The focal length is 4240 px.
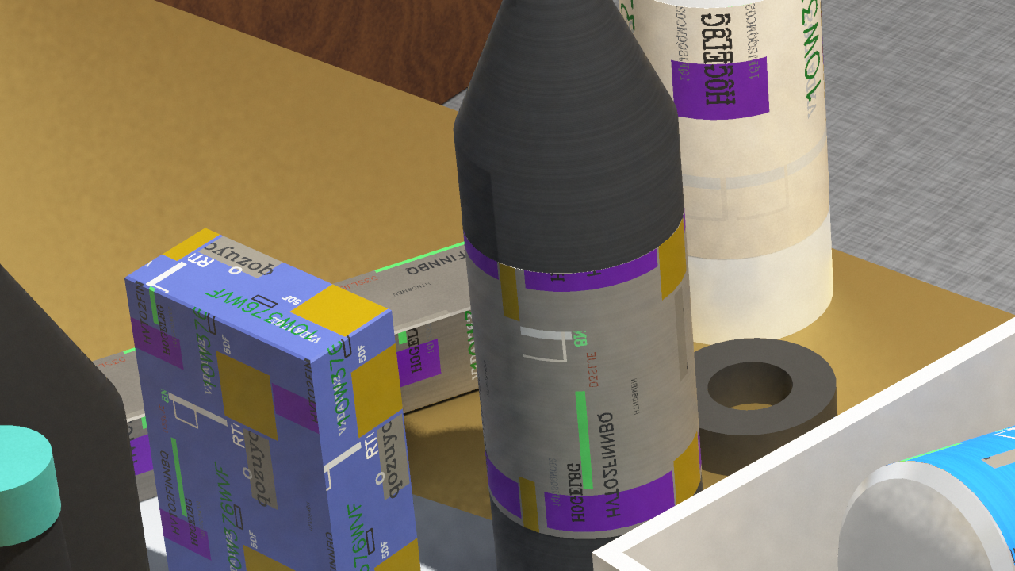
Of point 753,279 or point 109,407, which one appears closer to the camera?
point 109,407

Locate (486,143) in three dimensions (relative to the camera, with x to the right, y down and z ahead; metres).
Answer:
(-0.007, -0.047, 1.405)

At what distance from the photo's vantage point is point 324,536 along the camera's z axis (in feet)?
4.63

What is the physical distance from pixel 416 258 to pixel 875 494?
0.44 meters

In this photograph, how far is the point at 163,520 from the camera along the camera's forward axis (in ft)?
4.85

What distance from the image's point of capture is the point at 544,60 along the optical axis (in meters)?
1.39

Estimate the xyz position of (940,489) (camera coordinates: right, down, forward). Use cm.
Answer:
(12.4, 5.8, 121.0)

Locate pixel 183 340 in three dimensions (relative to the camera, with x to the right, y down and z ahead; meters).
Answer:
(-0.108, 0.018, 1.417)

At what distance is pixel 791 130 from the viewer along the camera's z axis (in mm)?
1599

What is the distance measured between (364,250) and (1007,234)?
1.26 metres

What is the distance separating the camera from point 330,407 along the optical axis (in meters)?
1.39

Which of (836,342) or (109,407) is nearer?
(109,407)

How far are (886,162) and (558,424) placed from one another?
1589 millimetres

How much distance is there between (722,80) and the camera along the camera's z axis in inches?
62.10

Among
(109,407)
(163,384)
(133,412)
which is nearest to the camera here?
(109,407)

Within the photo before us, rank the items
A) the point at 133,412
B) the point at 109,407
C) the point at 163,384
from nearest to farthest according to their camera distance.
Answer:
the point at 109,407
the point at 163,384
the point at 133,412

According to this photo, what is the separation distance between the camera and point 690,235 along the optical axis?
5.312 ft

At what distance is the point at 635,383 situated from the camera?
1444mm

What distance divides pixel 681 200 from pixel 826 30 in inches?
69.27

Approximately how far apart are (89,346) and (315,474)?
0.30 m

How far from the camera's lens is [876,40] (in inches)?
124.35

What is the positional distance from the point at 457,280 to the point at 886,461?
1.136 feet
